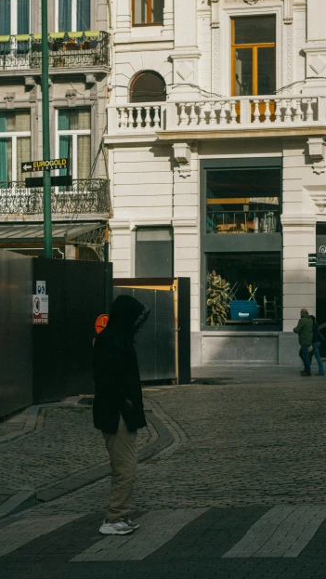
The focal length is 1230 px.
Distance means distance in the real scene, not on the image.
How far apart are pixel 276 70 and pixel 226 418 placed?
17100 mm

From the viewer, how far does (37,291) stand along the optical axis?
19.6 metres

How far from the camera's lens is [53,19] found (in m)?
35.2

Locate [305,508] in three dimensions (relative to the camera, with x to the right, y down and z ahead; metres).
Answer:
(1.18, 1.82, 10.11)

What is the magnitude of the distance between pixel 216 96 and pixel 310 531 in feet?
86.2

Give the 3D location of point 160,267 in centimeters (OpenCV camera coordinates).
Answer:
(-8, -63, 3497)

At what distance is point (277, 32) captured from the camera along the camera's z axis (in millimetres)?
34075

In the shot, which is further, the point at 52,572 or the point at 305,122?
the point at 305,122

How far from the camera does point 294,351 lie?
33.3 meters

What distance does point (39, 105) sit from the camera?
3522 cm

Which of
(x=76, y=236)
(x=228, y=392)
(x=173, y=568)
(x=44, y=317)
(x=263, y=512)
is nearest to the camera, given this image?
(x=173, y=568)

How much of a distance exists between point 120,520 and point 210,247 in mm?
25153

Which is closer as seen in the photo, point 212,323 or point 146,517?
point 146,517

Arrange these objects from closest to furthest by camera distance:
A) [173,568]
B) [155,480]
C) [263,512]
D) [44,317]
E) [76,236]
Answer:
[173,568], [263,512], [155,480], [44,317], [76,236]

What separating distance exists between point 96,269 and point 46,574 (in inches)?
575

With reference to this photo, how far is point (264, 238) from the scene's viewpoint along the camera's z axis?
33.7 meters

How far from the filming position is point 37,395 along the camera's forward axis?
1964 cm

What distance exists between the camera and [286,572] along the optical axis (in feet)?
24.6

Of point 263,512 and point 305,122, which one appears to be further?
point 305,122

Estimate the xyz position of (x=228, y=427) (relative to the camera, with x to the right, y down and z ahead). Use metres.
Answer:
(0.96, 1.99, 17.72)

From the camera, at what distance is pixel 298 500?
10.7 metres

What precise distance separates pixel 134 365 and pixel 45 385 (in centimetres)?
1080

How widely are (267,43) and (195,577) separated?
93.2ft
